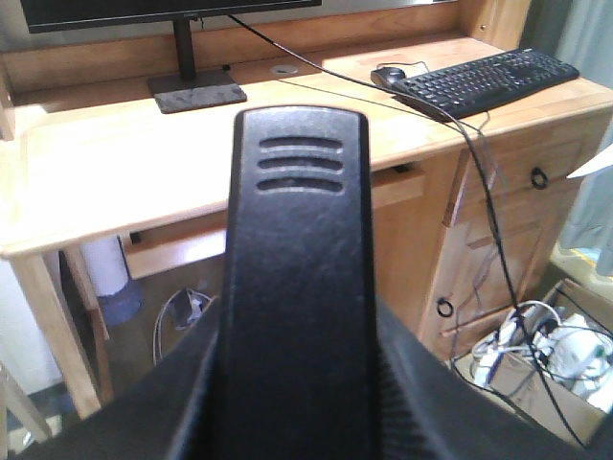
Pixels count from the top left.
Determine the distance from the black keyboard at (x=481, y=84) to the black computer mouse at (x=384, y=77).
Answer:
Around 19.7 cm.
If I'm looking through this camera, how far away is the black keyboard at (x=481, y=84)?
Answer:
Around 98.1 cm.
